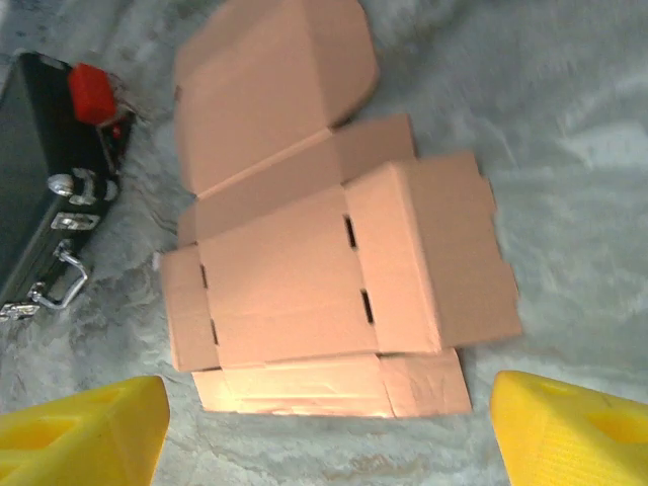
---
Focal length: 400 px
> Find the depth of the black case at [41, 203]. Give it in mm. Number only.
395
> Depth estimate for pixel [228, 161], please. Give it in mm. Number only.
307
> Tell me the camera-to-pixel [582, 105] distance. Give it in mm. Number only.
183
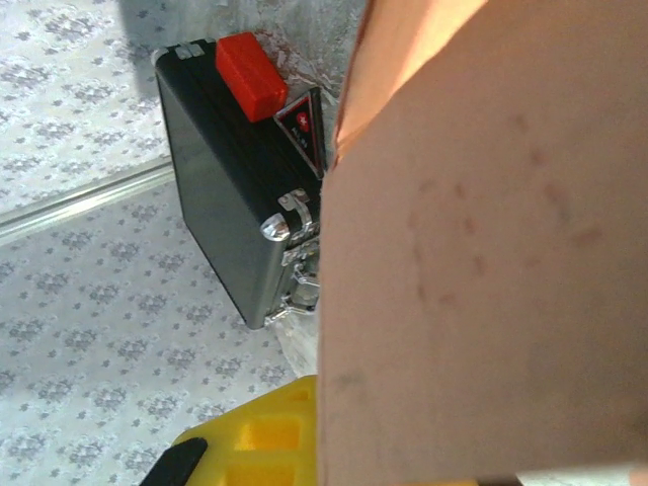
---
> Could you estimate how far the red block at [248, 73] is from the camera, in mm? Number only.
297
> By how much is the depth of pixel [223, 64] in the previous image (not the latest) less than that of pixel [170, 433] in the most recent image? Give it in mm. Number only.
374
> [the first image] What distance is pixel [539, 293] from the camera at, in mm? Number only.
192
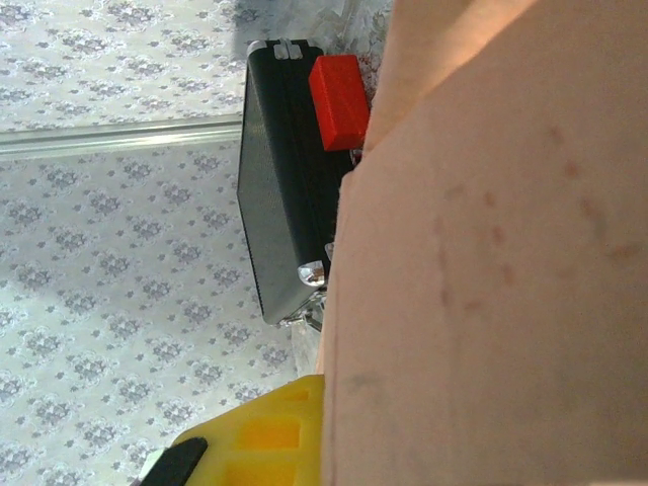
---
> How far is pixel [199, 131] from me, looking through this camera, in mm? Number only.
784
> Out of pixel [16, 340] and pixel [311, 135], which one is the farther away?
pixel [16, 340]
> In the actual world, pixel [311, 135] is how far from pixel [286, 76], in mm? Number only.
55
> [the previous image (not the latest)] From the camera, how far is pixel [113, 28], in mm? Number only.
476
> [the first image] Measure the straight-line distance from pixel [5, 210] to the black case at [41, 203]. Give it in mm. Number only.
102
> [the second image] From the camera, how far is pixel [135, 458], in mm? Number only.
663
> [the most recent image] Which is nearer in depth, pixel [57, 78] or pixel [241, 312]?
pixel [57, 78]
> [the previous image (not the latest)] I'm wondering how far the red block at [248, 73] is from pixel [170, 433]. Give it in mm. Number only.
643
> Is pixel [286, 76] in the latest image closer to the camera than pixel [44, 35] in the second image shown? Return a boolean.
true
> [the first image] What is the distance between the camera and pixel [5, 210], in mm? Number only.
454
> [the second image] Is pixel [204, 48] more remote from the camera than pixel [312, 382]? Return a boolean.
true
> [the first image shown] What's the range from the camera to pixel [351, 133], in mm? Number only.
245
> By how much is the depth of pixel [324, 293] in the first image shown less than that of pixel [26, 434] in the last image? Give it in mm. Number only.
407
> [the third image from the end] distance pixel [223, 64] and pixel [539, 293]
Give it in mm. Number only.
279
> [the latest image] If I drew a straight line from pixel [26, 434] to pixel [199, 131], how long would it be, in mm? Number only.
613
